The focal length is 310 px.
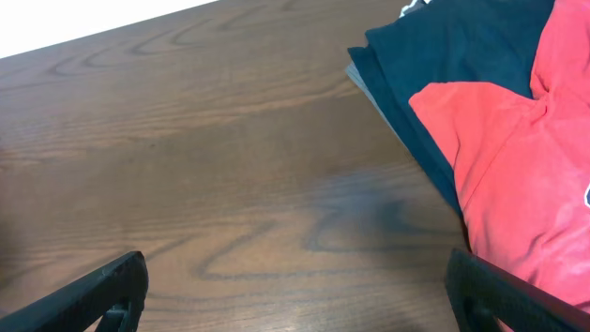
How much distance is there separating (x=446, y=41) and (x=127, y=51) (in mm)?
607

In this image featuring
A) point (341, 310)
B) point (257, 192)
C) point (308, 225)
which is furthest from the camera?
point (257, 192)

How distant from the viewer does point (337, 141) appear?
16.67 inches

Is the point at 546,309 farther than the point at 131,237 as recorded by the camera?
No

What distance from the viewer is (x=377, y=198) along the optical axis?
0.372 metres

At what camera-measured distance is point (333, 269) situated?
0.341 meters

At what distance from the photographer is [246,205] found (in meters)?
0.401

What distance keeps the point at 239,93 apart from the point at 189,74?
12.1cm

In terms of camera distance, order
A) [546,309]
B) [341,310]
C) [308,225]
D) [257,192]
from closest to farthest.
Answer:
[546,309] < [341,310] < [308,225] < [257,192]

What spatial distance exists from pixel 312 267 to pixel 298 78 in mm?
300

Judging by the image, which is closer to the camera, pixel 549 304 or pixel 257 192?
pixel 549 304

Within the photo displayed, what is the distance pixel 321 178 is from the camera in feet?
1.312

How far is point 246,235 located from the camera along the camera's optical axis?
1.248 ft

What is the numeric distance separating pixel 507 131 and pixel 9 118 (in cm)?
83.9

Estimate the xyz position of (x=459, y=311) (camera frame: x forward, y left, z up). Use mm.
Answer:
(87, -47, -42)

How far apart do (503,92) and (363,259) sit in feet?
0.825

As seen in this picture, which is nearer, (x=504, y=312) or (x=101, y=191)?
(x=504, y=312)

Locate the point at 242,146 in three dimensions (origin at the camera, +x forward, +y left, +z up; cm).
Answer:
(45.0, 7.8, 2.9)

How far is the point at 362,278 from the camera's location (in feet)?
1.087

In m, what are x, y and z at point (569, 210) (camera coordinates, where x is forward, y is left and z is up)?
(0.274, -0.248, -0.040)

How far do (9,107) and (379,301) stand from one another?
30.66 inches

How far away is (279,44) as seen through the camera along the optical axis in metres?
0.546

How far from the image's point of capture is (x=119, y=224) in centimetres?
42.4
